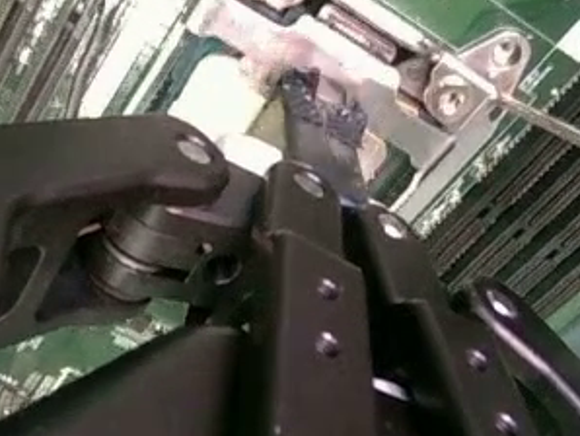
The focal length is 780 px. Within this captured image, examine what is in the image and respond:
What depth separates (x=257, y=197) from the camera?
122 millimetres

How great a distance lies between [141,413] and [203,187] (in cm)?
4.3

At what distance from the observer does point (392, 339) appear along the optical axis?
0.339 ft

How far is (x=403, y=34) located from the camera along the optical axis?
146mm

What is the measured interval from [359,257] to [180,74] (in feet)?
0.187

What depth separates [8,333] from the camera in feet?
0.308

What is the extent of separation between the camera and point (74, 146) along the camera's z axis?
0.321 ft

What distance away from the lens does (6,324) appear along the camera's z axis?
9.3 cm

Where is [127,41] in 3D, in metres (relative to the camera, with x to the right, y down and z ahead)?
(-0.032, -0.035, 0.149)

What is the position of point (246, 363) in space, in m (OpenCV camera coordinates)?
(-0.005, 0.015, 0.082)

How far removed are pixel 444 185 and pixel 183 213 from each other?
0.079 m

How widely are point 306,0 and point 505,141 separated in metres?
0.053

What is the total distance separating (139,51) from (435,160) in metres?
0.065

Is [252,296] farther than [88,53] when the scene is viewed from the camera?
No

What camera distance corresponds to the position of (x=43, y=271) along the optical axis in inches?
3.82

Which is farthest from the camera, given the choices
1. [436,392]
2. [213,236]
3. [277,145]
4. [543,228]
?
[543,228]

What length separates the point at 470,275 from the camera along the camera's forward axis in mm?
182

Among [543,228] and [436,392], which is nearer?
[436,392]

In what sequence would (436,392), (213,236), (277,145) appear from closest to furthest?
(436,392), (213,236), (277,145)

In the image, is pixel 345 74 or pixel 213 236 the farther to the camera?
pixel 345 74

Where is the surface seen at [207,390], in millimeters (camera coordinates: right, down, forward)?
(-8, 17, 79)

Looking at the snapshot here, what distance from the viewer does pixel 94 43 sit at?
0.490ft
